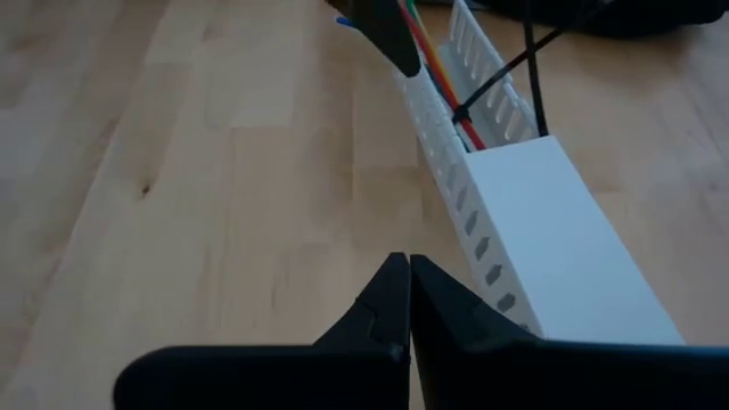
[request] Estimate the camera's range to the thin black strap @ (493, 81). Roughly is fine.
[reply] Roughly 22 centimetres.
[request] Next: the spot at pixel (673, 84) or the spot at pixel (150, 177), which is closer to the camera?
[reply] Pretty sure it's the spot at pixel (150, 177).
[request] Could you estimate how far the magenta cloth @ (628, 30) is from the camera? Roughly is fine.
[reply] I can't find the magenta cloth in this picture.
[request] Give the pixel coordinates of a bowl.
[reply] I don't see a bowl.
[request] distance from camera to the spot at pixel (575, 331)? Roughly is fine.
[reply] 14 centimetres from the camera.
